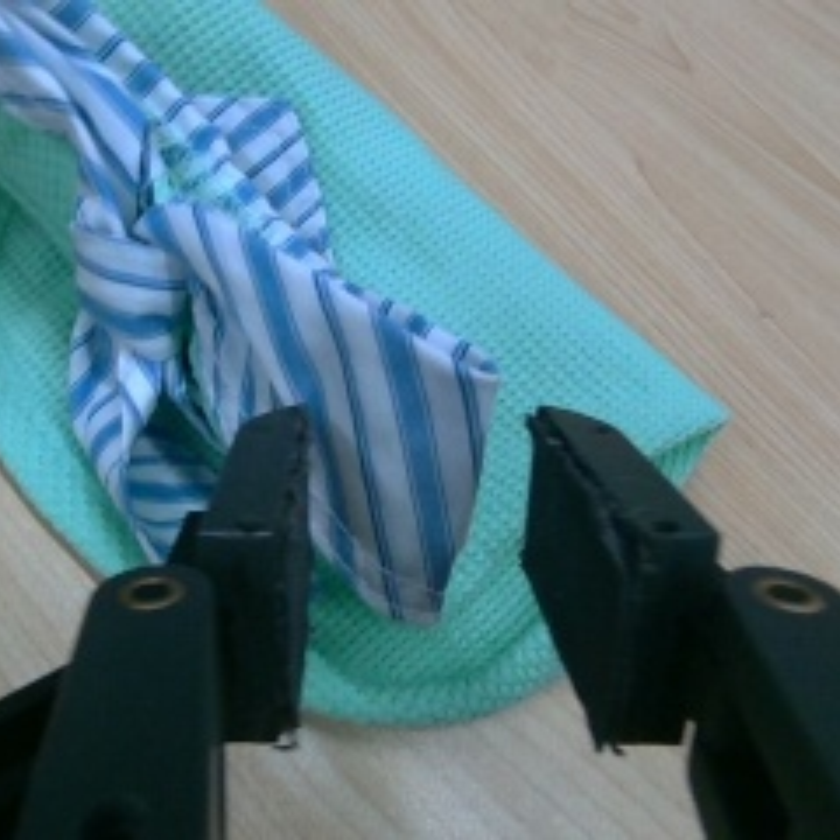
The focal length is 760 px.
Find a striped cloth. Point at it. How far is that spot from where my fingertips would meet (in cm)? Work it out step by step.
Where the fingertips would meet: pixel (415, 463), depth ≈ 11.2 cm
Striped cloth: pixel (225, 327), depth ≈ 10.6 cm
Forward = object depth - fingertip depth = 10.6 - 11.2 = -0.6 cm
Right of the fingertips ≈ -2.7 cm
Down from the fingertips ≈ -1.9 cm
Total distance = sqrt(forward^2 + right^2 + down^2) = sqrt((-0.6)^2 + (-2.7)^2 + (-1.9)^2) = 3.4 cm
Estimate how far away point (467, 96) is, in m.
0.22
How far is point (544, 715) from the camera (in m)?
0.14
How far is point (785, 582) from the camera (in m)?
0.07
